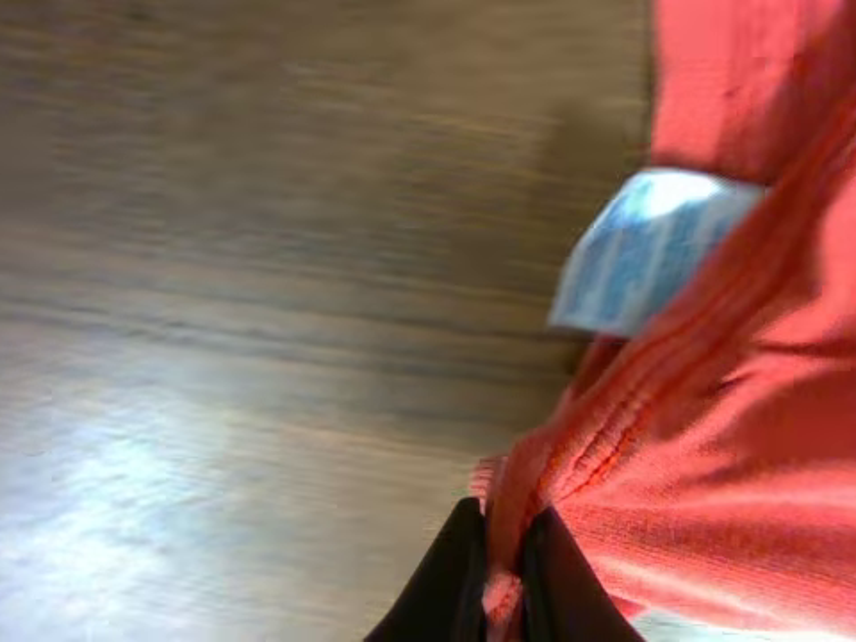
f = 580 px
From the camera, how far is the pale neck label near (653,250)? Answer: Maybe 11.7 cm.
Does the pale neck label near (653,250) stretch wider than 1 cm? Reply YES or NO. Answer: YES
